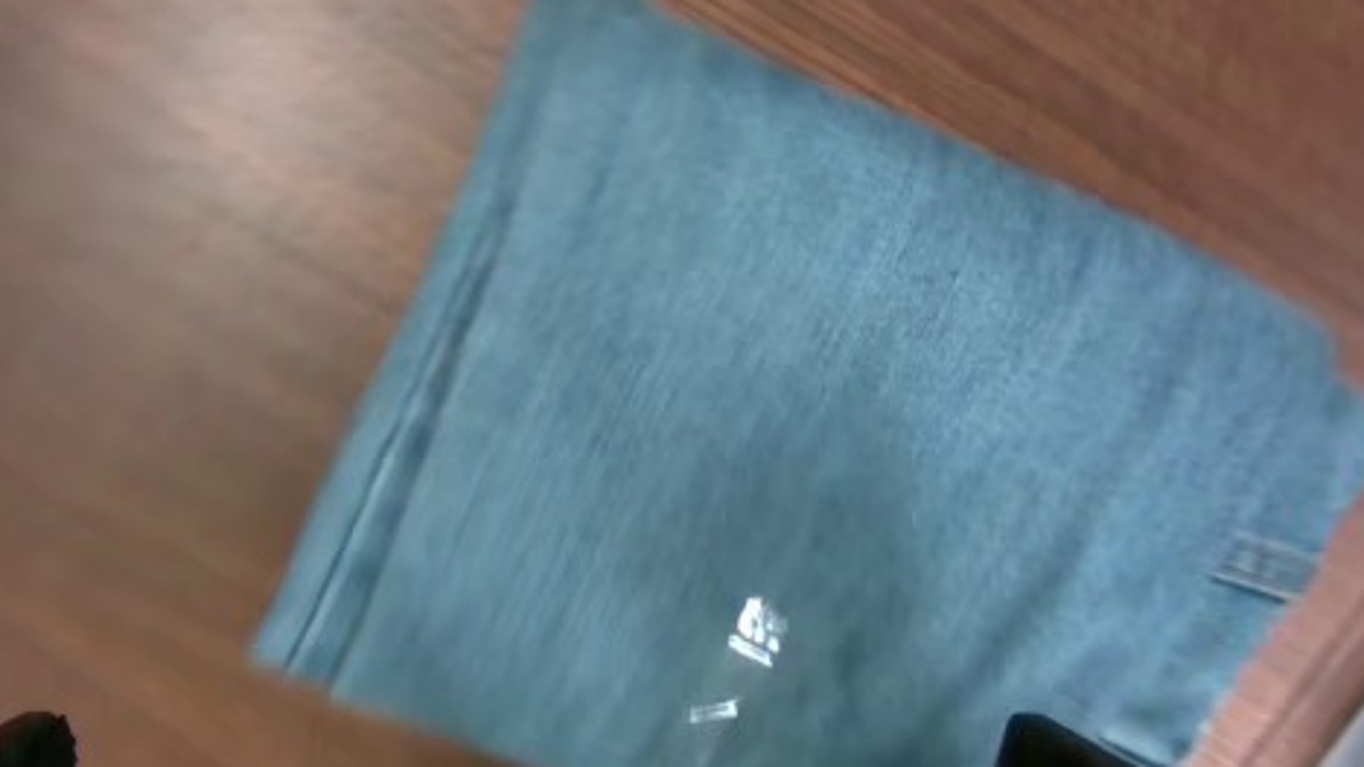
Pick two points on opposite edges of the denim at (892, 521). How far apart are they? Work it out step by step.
Actual size ≈ 21.3 cm
Edge pixels: (410, 313), (1234, 669)
Size in the image = √((1234 - 410)² + (669 - 313)²) = 898 px
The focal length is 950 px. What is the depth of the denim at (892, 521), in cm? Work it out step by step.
Distance = focal length · actual size / size in the image = 950 · 21.3 / 898 = 22.5 cm
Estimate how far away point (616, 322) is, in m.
0.210
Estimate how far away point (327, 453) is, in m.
0.252
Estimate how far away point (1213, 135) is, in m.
0.257
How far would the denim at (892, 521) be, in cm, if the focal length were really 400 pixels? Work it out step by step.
Distance = focal length · actual size / size in the image = 400 · 21.3 / 898 = 9.5 cm
